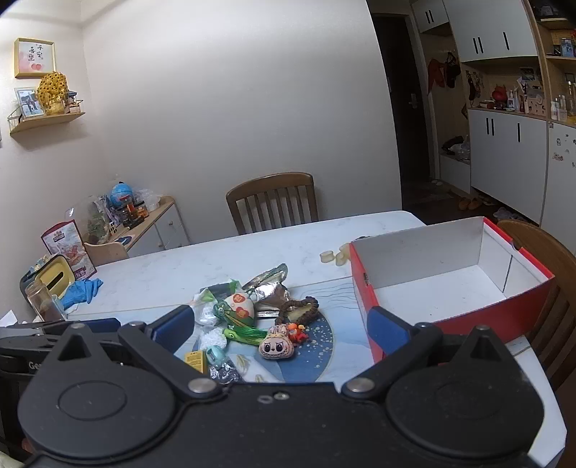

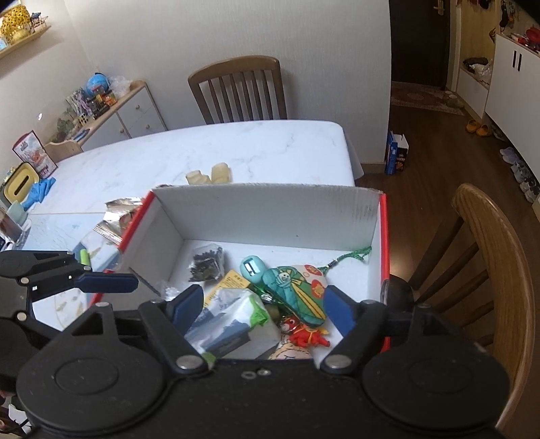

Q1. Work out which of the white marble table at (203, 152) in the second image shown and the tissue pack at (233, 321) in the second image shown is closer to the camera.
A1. the tissue pack

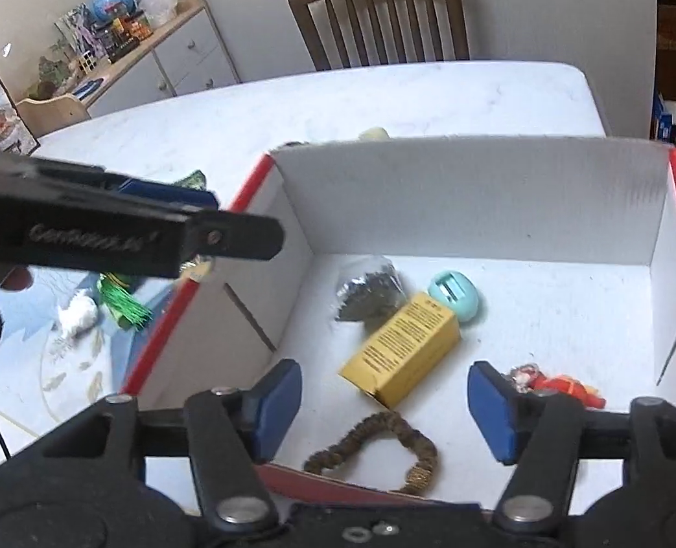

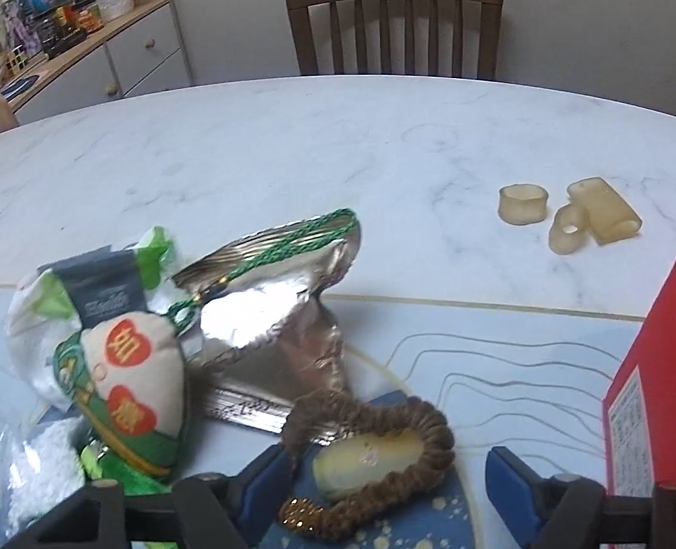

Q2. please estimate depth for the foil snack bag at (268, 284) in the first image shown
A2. approximately 0.483 m

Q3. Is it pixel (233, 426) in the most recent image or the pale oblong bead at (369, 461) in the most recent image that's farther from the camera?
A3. pixel (233, 426) in the most recent image

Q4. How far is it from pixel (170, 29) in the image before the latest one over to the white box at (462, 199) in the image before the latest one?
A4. approximately 1.193 m

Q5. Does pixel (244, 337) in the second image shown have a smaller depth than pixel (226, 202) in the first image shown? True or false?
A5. true

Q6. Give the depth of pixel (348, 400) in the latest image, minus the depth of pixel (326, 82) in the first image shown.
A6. -0.981 m

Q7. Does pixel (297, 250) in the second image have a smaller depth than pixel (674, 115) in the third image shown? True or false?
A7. true

